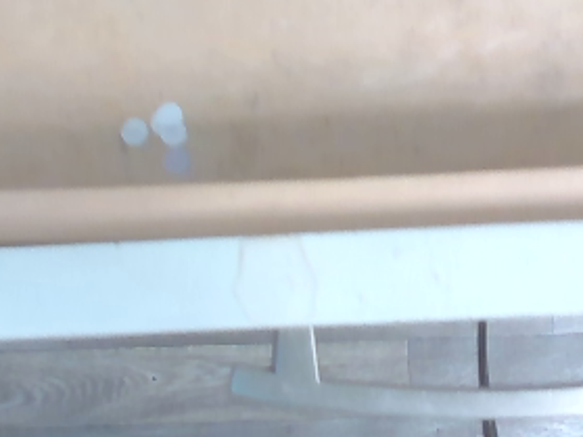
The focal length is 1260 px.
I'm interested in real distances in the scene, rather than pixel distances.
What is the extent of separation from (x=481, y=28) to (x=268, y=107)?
65 millimetres

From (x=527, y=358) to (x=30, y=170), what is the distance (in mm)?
788

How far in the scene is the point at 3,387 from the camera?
3.415 feet

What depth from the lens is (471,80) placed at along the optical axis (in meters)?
0.371

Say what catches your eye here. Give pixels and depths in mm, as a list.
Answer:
- handle (500,394): 327 mm

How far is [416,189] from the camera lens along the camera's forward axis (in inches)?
11.20

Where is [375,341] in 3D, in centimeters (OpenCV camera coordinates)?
(7.0, 10.3, 108.3)

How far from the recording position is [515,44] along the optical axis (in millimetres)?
372

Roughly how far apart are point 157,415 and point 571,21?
0.736 meters

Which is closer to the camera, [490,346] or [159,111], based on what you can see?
[159,111]

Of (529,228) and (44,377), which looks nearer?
(529,228)

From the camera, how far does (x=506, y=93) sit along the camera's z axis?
1.220ft

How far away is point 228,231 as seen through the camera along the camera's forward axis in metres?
0.281

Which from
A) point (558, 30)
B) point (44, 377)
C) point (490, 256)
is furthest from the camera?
point (44, 377)

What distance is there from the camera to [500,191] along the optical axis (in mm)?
286

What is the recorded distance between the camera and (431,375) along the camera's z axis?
1087 millimetres

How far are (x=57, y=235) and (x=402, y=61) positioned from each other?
0.133 metres

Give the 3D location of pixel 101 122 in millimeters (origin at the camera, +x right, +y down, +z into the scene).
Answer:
(-55, -28, 363)
